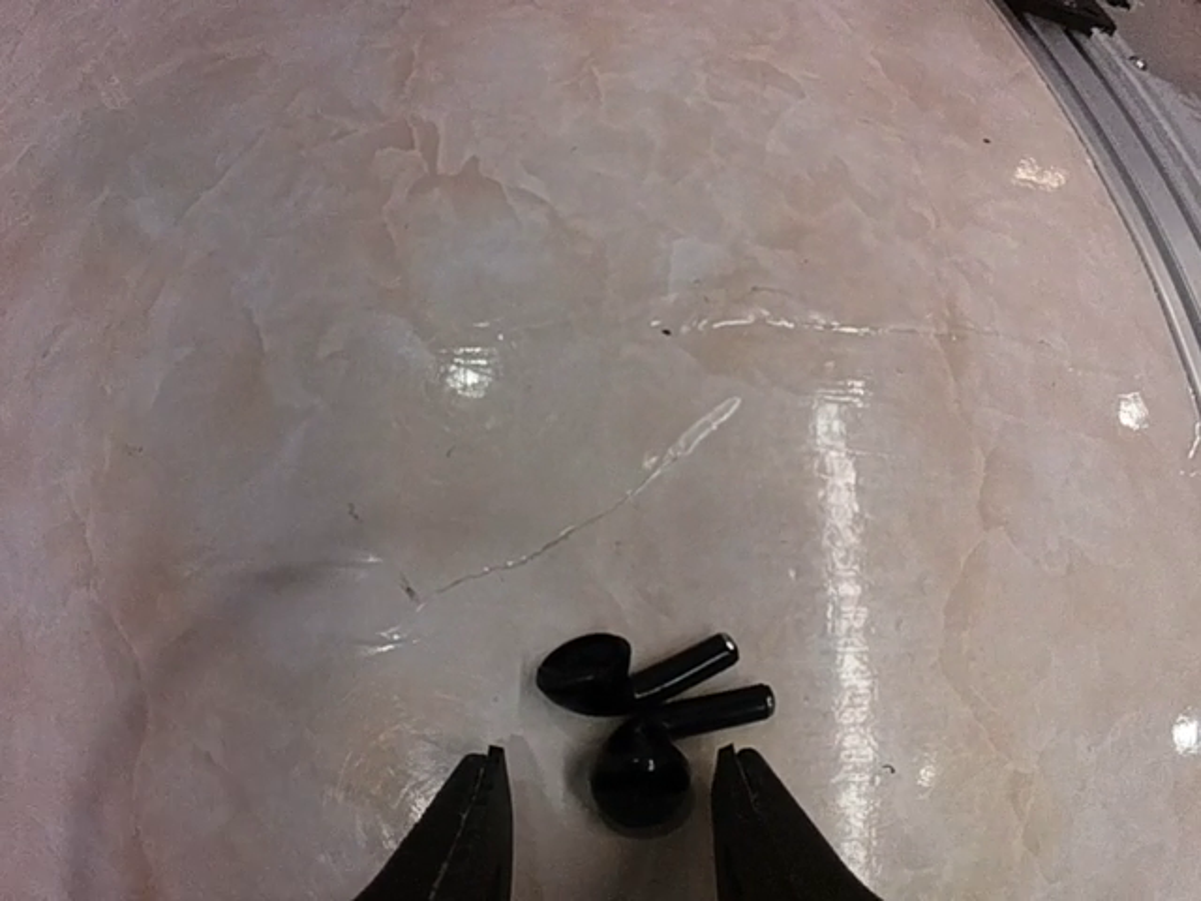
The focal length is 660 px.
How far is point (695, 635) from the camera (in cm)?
10.9
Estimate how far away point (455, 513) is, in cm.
11.7
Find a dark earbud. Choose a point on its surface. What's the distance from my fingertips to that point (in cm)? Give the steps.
Where the fingertips would meet: pixel (611, 779), depth ≈ 9.4 cm
Dark earbud: pixel (586, 676), depth ≈ 10.1 cm
Forward = object depth − fingertip depth = 10.1 − 9.4 = 0.7 cm
Right of the fingertips ≈ -0.4 cm
Down from the fingertips ≈ -1.5 cm
Distance = √(forward² + right² + down²) = √(0.7² + (-0.4)² + (-1.5)²) = 1.7 cm
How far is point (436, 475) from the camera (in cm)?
12.0
